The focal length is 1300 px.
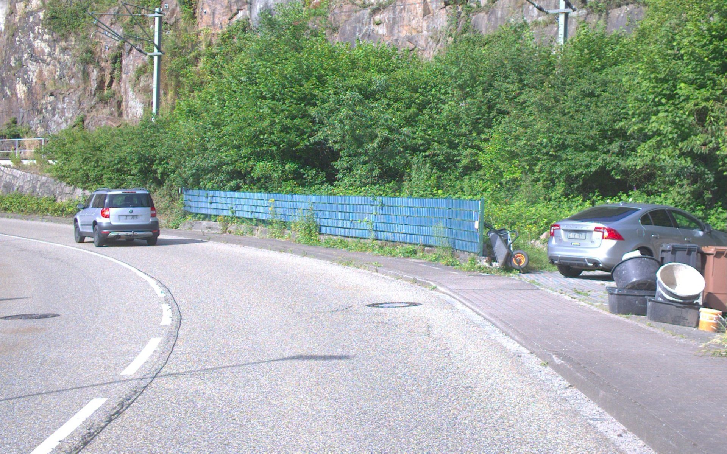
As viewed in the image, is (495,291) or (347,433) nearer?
(347,433)

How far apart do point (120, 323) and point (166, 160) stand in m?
34.3

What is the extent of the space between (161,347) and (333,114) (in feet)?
89.7

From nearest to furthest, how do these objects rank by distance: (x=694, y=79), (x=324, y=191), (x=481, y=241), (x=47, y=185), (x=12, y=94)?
(x=481, y=241)
(x=694, y=79)
(x=324, y=191)
(x=47, y=185)
(x=12, y=94)

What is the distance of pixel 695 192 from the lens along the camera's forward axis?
28296 mm

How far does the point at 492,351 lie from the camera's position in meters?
13.0

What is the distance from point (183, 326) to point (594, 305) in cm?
586

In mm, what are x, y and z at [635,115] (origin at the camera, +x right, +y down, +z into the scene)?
(6940, -2689, 32843)

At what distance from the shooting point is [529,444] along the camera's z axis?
323 inches

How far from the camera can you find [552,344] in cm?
1350

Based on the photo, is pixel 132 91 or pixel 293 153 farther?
pixel 132 91

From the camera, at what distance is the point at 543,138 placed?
3467 centimetres

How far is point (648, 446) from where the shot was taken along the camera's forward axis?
817 centimetres

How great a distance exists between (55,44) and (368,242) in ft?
141

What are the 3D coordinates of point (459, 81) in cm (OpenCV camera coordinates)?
(289, -414, 3830)

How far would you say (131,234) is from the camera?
118 feet

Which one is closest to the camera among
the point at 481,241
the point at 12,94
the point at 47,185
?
the point at 481,241

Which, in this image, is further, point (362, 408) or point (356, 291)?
point (356, 291)

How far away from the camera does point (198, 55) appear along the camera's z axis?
211 feet

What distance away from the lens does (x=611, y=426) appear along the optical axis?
8.86 metres

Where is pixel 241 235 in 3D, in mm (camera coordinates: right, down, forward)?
(-3616, 399, 39192)

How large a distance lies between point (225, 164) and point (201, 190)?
184 centimetres

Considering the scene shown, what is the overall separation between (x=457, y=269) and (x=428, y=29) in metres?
31.5
